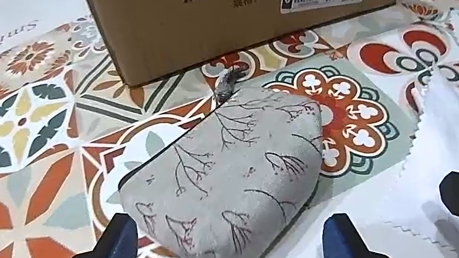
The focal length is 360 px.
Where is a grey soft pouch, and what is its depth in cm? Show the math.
Position in the image: (216, 199)
Opposite edges: (160, 243), (320, 118)
Size in the image = √((320 − 160)² + (243 − 118)²) = 203 px
Physical size ≈ 8.5 cm
Depth = focal length × physical size / size in the image = 360 × 8.5 / 203 = 15.1 cm
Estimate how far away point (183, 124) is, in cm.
20.9
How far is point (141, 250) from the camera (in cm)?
15.6
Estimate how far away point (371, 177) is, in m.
0.166
